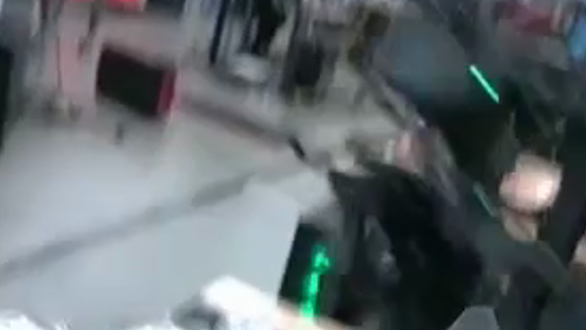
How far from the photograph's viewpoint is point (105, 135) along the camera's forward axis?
4.204 metres

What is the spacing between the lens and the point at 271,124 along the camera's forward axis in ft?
17.200

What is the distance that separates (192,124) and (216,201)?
3.922ft

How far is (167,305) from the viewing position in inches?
102.67

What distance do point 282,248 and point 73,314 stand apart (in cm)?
111.6

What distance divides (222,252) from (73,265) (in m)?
0.645

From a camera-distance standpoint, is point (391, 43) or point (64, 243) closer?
point (391, 43)

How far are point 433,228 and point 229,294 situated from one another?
60.4 cm

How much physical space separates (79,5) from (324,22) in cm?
171.5

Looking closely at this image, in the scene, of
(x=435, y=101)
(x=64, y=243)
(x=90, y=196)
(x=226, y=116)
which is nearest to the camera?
(x=435, y=101)

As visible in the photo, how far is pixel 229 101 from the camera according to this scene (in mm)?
5446

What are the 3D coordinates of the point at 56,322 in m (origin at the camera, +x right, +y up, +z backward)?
(-0.737, -0.508, -2.357)

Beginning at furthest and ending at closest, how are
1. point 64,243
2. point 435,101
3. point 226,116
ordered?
point 226,116 → point 64,243 → point 435,101

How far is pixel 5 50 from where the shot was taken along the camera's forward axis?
11.193ft

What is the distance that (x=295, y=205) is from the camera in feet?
12.826

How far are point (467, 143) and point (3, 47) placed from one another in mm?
3303

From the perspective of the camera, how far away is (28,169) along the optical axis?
3471 millimetres

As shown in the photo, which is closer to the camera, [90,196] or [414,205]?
[414,205]

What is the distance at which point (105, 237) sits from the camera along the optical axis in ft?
9.894

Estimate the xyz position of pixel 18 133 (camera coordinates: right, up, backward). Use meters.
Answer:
(-1.359, 0.150, -3.870)

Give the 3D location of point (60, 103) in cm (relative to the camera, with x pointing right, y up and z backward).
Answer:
(-126.2, 33.3, -423.8)

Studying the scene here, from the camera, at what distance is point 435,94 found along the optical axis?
41.1 centimetres

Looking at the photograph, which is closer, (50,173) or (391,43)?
(391,43)
